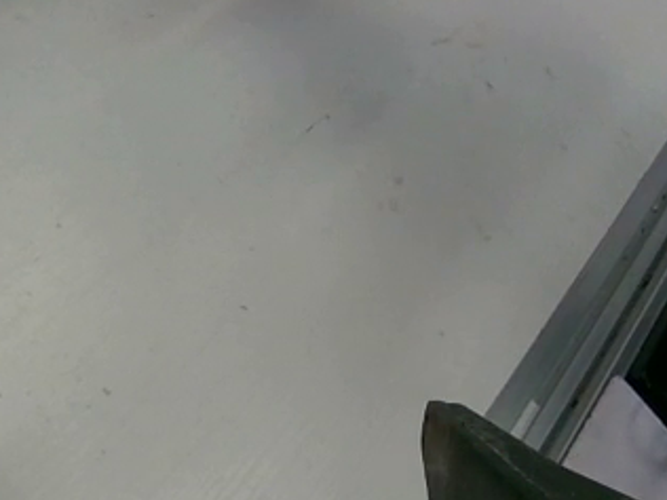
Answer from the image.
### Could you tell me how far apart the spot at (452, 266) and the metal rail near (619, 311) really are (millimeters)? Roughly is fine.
approx. 109 millimeters

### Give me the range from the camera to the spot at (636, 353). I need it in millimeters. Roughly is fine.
approx. 461 millimeters

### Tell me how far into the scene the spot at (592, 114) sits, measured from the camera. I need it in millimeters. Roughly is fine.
approx. 531 millimeters

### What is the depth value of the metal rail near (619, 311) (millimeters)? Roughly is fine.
approx. 474 millimeters

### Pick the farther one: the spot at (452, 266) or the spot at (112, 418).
the spot at (452, 266)

